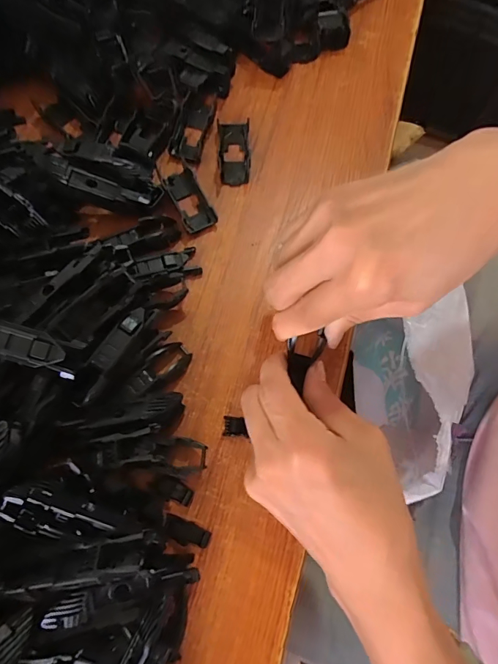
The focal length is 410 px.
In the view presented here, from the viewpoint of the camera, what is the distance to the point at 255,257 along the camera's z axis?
0.931 feet

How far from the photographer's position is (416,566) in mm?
188

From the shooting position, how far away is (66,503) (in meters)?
0.193

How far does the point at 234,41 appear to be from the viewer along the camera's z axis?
32.6cm

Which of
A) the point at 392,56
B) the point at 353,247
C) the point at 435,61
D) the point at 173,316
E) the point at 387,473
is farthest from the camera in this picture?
the point at 435,61

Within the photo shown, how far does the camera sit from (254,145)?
312mm

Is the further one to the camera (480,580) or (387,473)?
(480,580)

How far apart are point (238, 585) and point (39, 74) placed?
0.367 meters

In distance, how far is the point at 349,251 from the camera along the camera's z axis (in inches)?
6.55

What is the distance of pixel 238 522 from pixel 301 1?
0.389m

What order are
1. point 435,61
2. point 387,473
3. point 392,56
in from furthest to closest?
point 435,61 > point 392,56 > point 387,473

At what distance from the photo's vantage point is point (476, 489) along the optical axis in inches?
12.59

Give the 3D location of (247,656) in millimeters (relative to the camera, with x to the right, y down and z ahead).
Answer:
(-1, 168, 213)

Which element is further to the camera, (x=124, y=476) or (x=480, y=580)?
(x=480, y=580)

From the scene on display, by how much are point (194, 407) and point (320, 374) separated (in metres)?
0.080

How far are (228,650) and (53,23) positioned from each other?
15.77 inches

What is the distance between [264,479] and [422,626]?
9.3 cm

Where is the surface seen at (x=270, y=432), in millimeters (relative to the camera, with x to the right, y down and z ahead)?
(10, 48, 197)

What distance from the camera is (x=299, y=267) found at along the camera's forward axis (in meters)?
0.186

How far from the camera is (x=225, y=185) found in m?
0.300

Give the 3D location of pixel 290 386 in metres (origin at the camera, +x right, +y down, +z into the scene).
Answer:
(0.021, 0.028, 0.211)

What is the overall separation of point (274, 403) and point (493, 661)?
0.826ft

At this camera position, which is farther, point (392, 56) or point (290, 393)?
point (392, 56)
